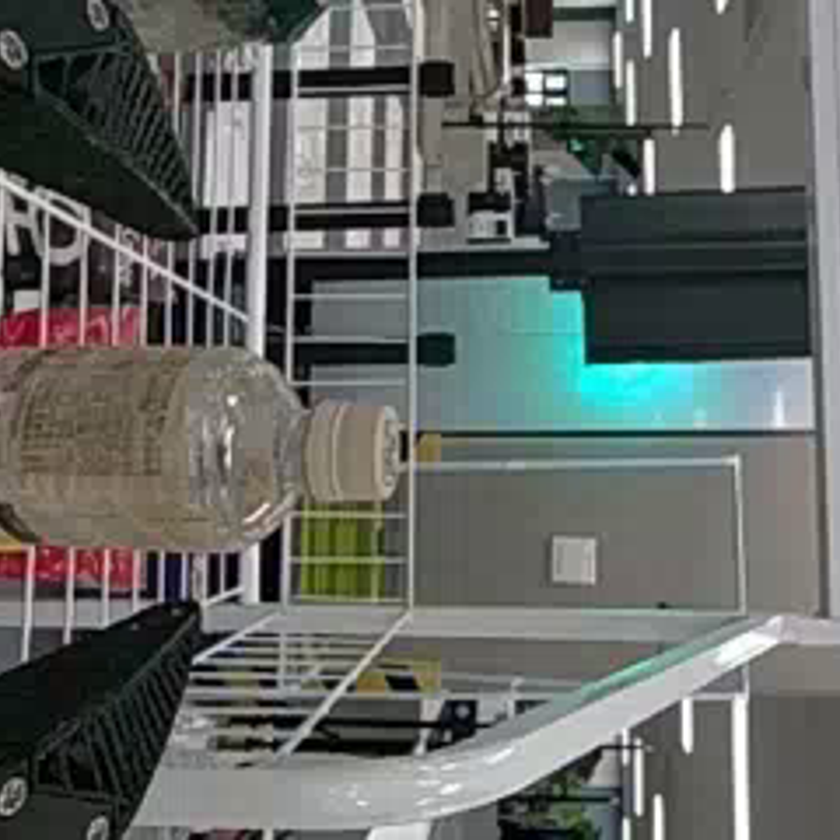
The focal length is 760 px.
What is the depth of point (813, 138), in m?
0.46
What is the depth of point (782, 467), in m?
2.10
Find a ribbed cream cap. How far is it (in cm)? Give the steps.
Pixel: (351, 453)
Edges: (351, 404), (351, 498)
Size in the image = 498 - 404 = 94 px
True size ≈ 2.8 cm
Distance from the camera = focal length * true size / size in the image = 760 * 2.8 / 94 = 22.6 cm
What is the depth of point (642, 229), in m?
1.42
